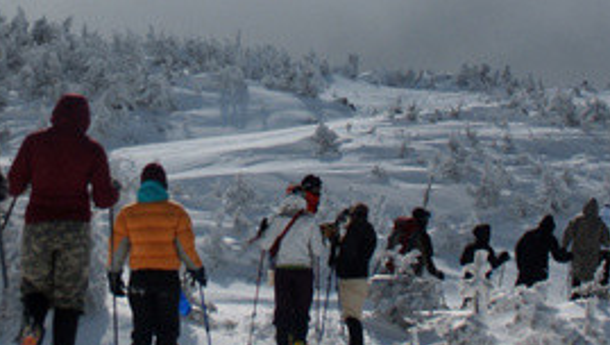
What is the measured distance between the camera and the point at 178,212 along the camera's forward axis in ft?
22.1

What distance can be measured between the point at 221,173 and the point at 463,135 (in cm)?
878

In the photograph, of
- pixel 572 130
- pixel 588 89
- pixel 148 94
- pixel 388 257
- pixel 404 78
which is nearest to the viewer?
pixel 388 257

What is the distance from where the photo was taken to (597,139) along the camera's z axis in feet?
90.0

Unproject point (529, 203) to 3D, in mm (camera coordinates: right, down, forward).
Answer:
(5291, 771, 20712)

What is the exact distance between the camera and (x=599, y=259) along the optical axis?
13813mm

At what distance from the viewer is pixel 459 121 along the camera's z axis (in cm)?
3064

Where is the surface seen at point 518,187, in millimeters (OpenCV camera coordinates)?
(5335, 414, 21992)

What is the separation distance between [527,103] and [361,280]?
24929 millimetres

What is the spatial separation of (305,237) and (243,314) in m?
2.84

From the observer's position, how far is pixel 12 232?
30.9ft

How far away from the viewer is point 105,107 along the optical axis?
3352 cm

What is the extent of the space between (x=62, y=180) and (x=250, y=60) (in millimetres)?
57998

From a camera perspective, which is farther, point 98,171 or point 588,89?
point 588,89

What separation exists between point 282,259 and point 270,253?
0.51 ft

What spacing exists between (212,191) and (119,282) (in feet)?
43.1

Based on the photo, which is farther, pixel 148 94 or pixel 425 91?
pixel 425 91

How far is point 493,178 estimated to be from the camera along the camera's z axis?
21.1 metres

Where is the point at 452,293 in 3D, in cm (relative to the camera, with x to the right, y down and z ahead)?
(252, 213, 1472)

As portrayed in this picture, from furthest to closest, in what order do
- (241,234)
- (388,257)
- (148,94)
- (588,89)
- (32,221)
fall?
(588,89) → (148,94) → (241,234) → (388,257) → (32,221)

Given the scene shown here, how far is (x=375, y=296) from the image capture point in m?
11.7

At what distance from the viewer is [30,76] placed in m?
39.8

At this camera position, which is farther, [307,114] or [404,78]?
[404,78]
